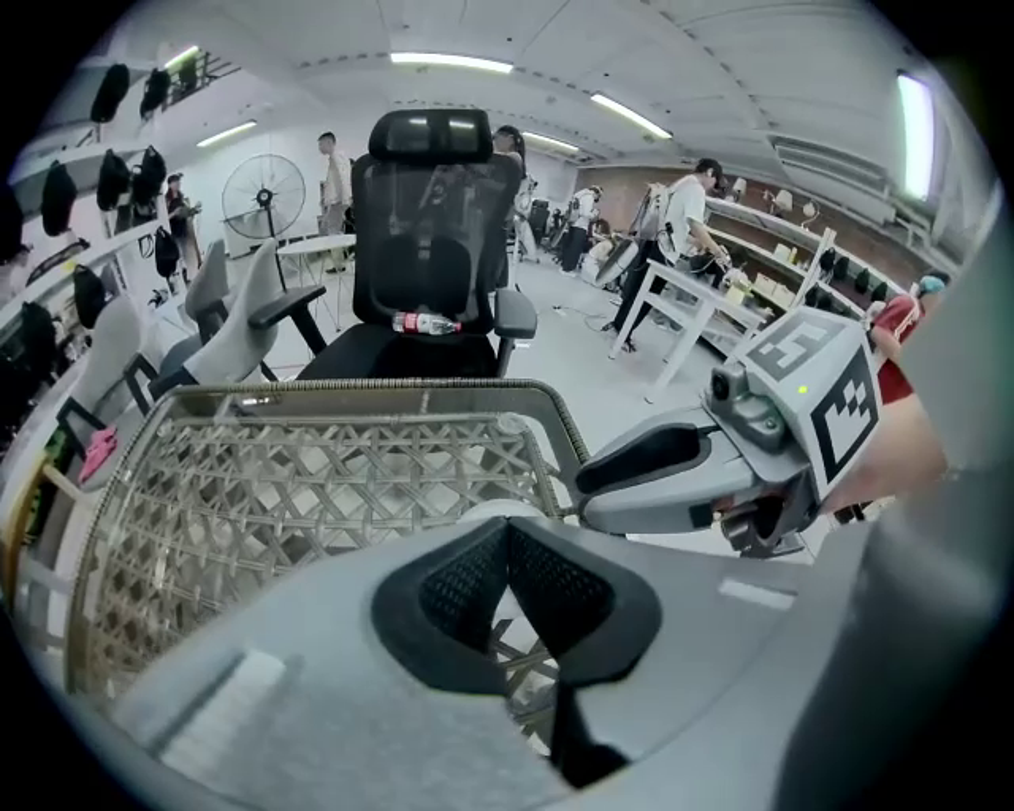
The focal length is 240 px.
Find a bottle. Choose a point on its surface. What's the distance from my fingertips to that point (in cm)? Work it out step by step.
Where the fingertips would meet: pixel (519, 509), depth ≈ 11.0 cm
Bottle: pixel (430, 325), depth ≈ 76.2 cm
Forward = object depth − fingertip depth = 76.2 − 11.0 = 65.2 cm
Right of the fingertips ≈ -25.2 cm
Down from the fingertips ≈ -30.2 cm
Total distance = √(forward² + right² + down²) = √(65.2² + (-25.2)² + (-30.2)²) = 76.1 cm
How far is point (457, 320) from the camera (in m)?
0.789
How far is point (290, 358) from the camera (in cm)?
123.8
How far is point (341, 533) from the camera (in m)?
0.164
